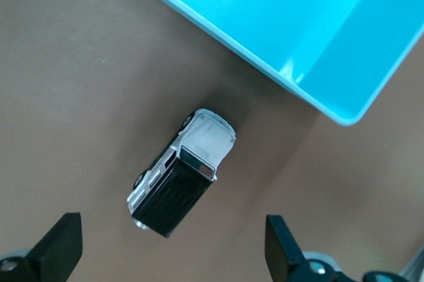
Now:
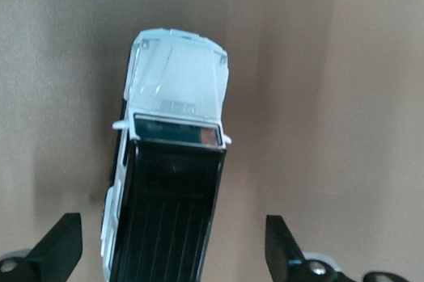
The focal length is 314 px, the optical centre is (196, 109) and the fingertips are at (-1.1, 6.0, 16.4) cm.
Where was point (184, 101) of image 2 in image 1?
[205, 151]
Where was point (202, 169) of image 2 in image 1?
[198, 185]
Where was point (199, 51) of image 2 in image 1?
[223, 131]
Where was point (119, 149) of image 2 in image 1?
[163, 155]
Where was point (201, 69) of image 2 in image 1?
[220, 140]
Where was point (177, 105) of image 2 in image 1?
[201, 151]
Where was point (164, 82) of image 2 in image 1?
[201, 138]
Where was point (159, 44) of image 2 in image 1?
[208, 121]
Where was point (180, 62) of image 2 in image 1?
[212, 133]
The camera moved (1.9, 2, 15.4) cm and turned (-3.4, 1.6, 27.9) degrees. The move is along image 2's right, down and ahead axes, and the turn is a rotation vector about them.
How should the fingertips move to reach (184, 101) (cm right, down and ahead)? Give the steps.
Same point in image 1: (205, 151)
Lens distortion: small, but the point shifts too little to triangulate reliably
Estimated depth ≈ 14.9 cm
Right of the camera = (x - centre x) * depth / focal length = (184 - 196) * 14.9 / 314 = -0.6 cm
Down from the camera = (y - centre y) * depth / focal length = (101 - 109) * 14.9 / 314 = -0.4 cm
Offset = (right, down, depth) - fingertips = (-0.6, -0.4, 14.9) - (-1.1, 6.0, 16.4) = (0.5, -6.4, -1.5) cm
Between the fingers? no
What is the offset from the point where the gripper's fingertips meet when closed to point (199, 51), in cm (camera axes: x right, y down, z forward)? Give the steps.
Same point in image 1: (223, 131)
Lens distortion: small
With the camera's turn undone = (223, 131) rotated by (3.4, -1.6, -27.9) degrees = (217, 100)
Parallax in y = 100 - 51 = 49 px
Pixels from centre = 100 - 109 = -9 px
Depth = (focal length * move down - pixels from centre * move ahead) / parallax = (314 * 2 - (-9) * 15.4) / 49 = (628 - (-138.6)) / 49 = 766.6 / 49 = 15.6 cm
Right of the camera = (x - centre x) * depth / focal length = (199 - 196) * 15.6 / 314 = 0.1 cm
Down from the camera = (y - centre y) * depth / focal length = (51 - 109) * 15.6 / 314 = -2.9 cm
Offset = (right, down, depth) - fingertips = (0.1, -2.9, 15.6) - (-1.1, 6.0, 16.4) = (1.2, -8.9, -0.8) cm
Between the fingers? no
